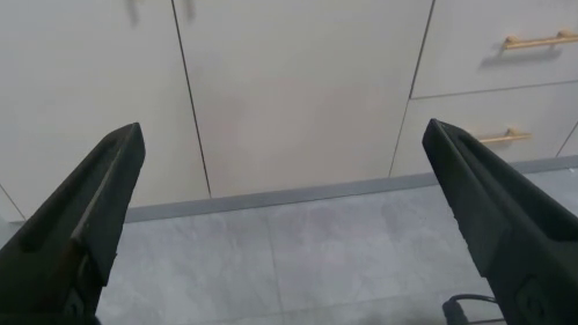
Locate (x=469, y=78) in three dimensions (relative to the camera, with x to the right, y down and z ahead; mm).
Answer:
(342, -162, 739)

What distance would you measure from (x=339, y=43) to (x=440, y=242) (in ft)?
1.855

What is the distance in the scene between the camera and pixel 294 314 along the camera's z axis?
816 millimetres

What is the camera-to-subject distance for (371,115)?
0.760 meters

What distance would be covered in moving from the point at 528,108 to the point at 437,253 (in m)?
0.377

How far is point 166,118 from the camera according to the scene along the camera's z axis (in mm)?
666

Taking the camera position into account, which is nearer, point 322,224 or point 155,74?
point 155,74

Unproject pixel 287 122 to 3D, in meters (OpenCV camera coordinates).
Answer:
(-0.005, -0.080, 0.731)

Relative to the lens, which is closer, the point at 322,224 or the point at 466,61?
the point at 466,61

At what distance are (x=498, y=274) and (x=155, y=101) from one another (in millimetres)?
625

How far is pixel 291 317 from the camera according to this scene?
0.811 metres

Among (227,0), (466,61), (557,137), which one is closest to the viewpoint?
(227,0)

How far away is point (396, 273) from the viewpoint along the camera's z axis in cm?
87.9

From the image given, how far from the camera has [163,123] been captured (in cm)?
67.3

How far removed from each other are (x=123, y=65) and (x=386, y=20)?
0.430 metres

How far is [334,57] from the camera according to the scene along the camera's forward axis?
64.5 centimetres

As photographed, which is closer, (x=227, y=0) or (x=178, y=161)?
(x=227, y=0)

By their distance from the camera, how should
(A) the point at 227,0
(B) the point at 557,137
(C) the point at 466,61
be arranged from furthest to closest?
1. (B) the point at 557,137
2. (C) the point at 466,61
3. (A) the point at 227,0

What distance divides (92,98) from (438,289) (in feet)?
2.635

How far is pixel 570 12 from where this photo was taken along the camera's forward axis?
2.225 ft

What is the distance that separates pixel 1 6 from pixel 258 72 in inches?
15.09

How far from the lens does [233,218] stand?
38.17 inches

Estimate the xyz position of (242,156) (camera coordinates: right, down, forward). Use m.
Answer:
(-0.098, -0.013, 0.776)
